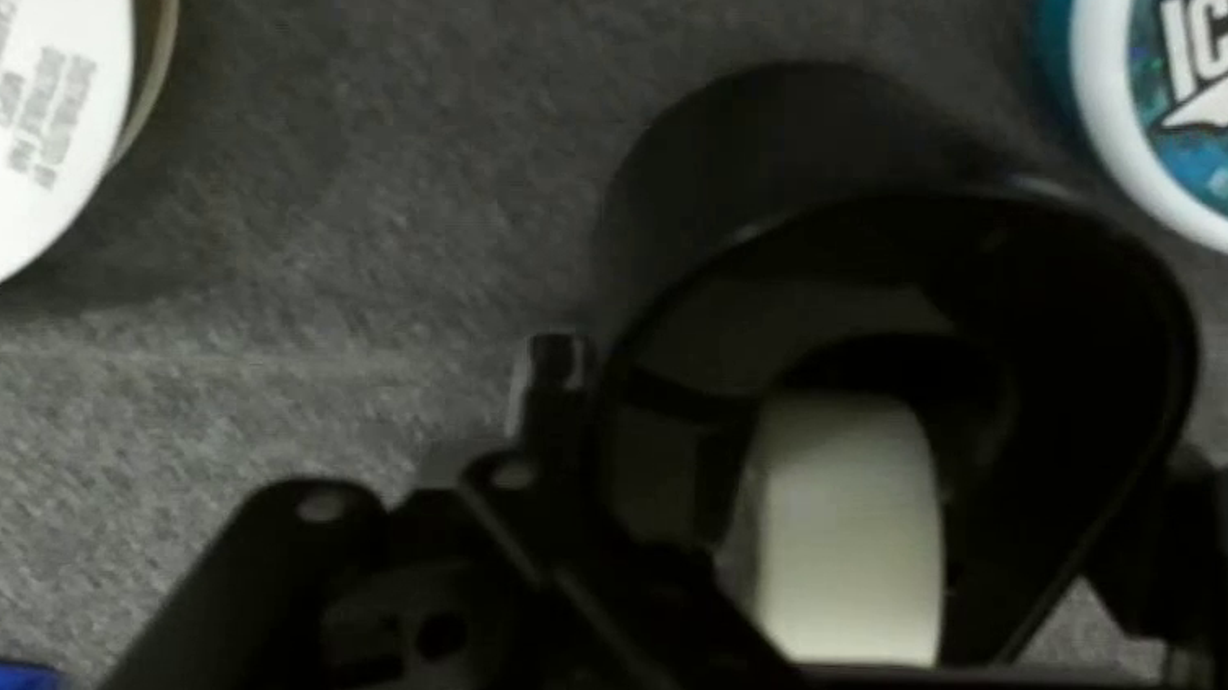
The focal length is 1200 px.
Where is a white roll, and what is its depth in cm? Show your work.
Location: (843, 503)
Endpoints: (751, 528), (942, 530)
Apparent span = √((942 − 751)² + (530 − 528)²) = 191 px
Real span ≈ 2.2 cm
Distance = focal length × real span / apparent span = 1200 × 2.2 / 191 = 13.8 cm
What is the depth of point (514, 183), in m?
0.18
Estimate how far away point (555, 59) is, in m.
0.17
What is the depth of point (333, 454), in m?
0.20
